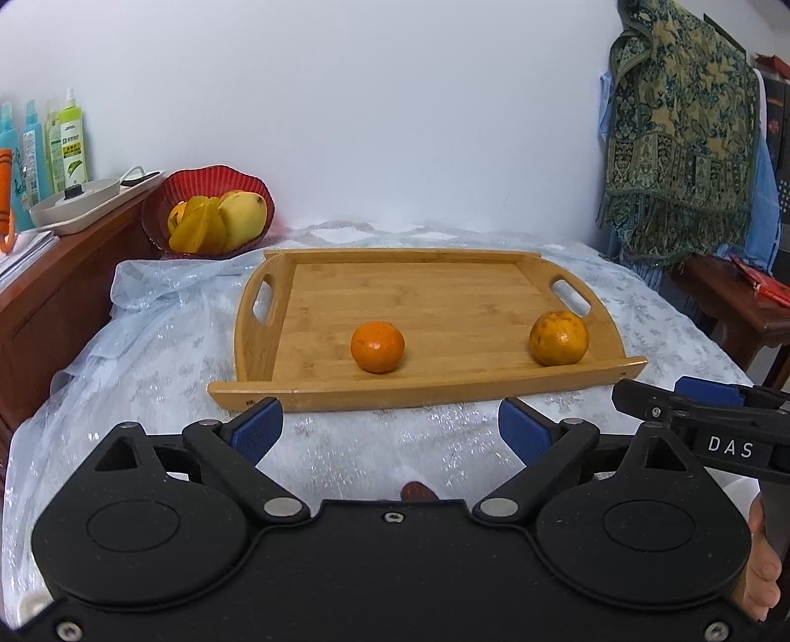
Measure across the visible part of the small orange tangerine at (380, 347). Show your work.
True size ≈ 4.2 cm
Edges: (350, 347), (404, 347)
Size in pixels = 404 - 350 = 54 px
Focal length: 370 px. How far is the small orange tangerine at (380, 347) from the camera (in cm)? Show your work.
Depth = focal length · true size / size in pixels = 370 · 4.2 / 54 = 28.8 cm
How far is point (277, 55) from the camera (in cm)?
52.2
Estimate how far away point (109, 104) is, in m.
0.487
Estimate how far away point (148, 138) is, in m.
0.550
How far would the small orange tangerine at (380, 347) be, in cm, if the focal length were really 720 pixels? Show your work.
Depth = focal length · true size / size in pixels = 720 · 4.2 / 54 = 56.0 cm
